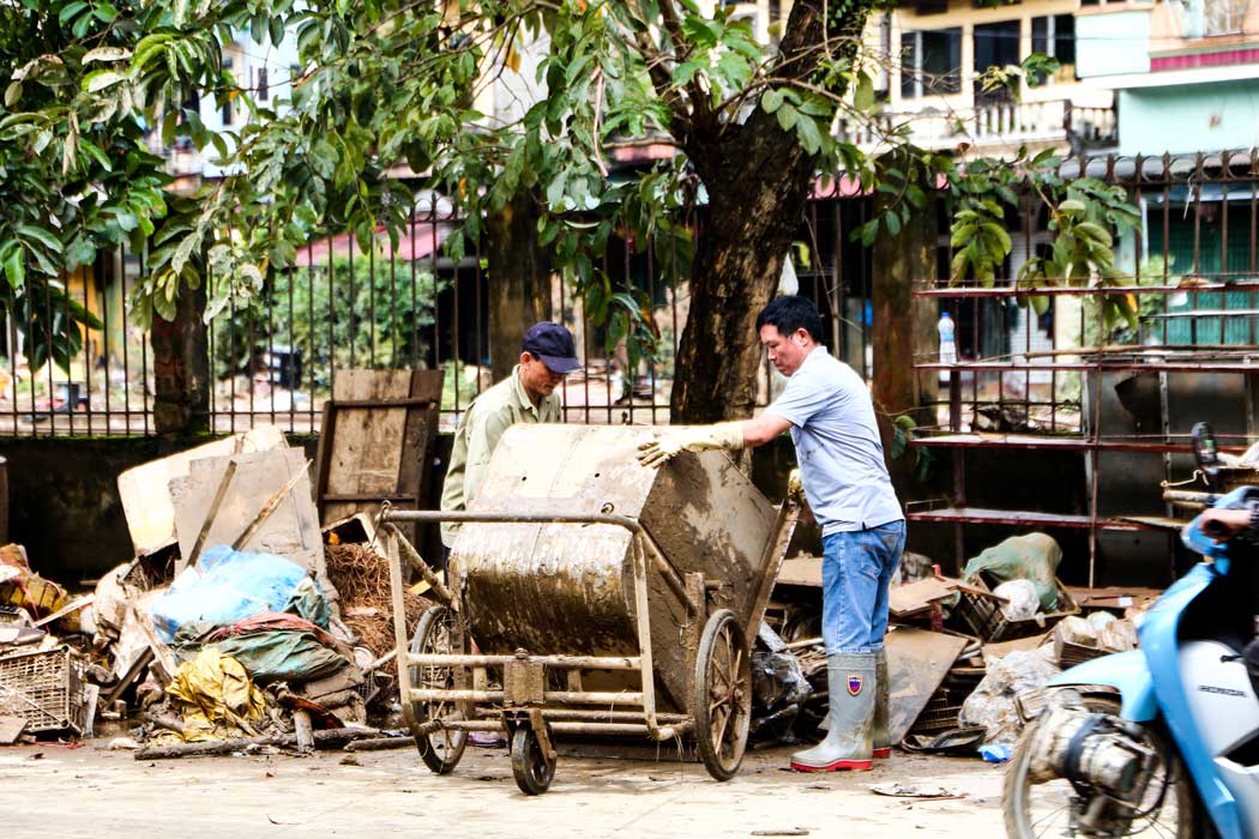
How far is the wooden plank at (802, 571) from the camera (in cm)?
1449.8
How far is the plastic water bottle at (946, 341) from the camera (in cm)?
1661.4
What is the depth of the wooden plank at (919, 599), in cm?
1386.0
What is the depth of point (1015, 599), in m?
14.335
